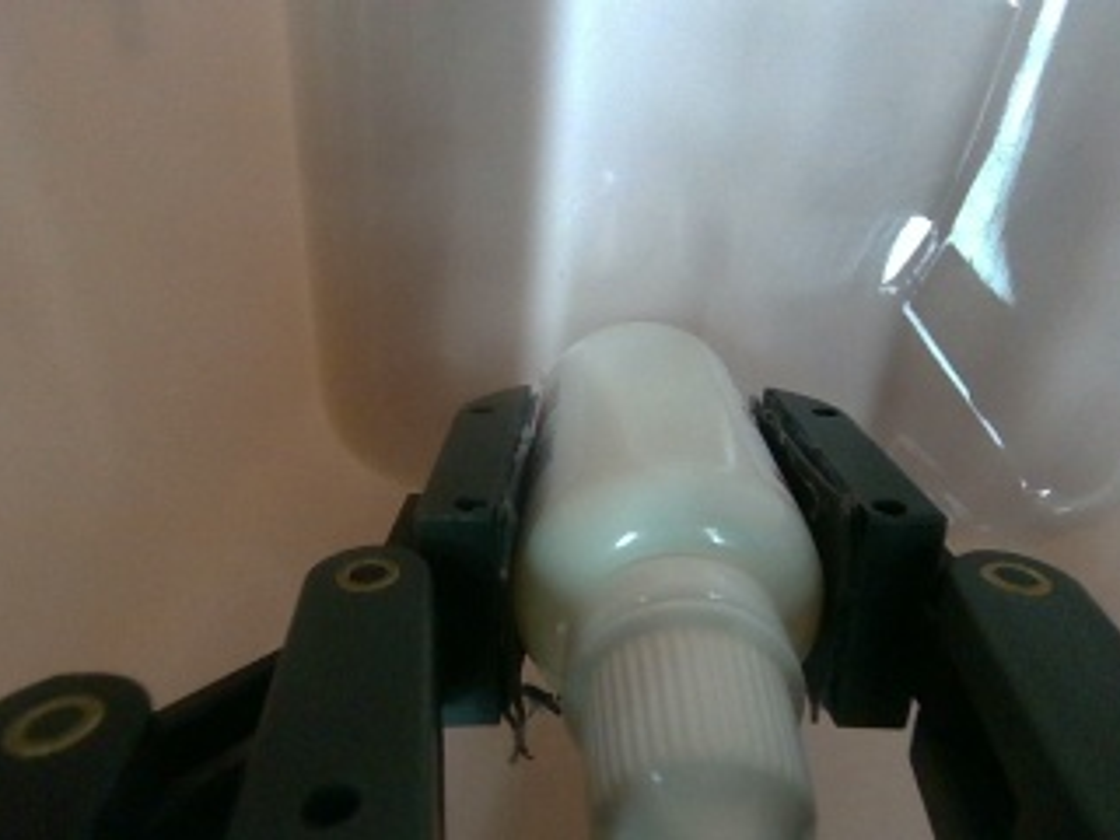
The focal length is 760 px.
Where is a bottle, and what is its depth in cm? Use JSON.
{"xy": [666, 568], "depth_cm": 7.0}
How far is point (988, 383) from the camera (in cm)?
13.0
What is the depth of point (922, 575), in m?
0.074
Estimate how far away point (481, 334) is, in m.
0.129
